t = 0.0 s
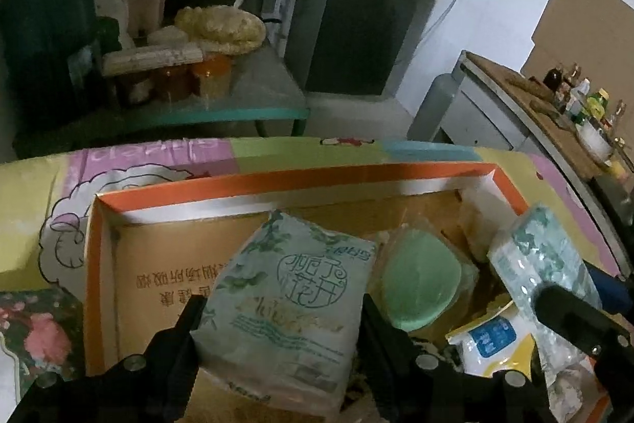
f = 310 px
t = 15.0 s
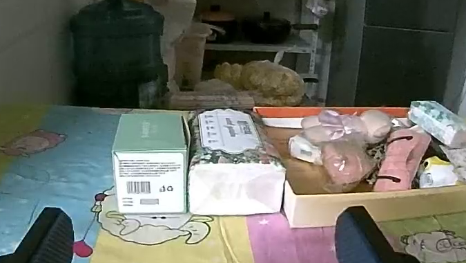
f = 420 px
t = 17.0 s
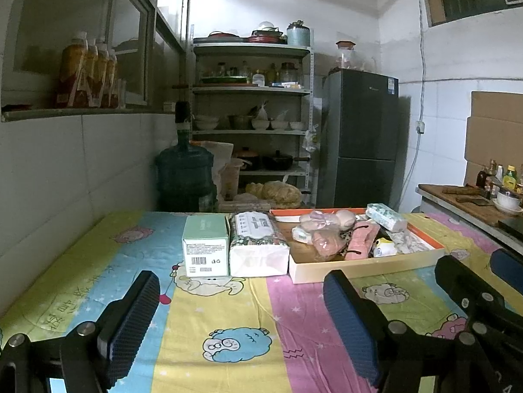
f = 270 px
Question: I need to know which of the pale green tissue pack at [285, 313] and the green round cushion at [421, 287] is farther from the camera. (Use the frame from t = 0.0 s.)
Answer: Depth comparison of the pale green tissue pack at [285, 313] and the green round cushion at [421, 287]: the farther is the green round cushion.

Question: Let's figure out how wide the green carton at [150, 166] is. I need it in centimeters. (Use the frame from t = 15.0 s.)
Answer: The real width of the green carton at [150, 166] is roughly 6.6 cm.

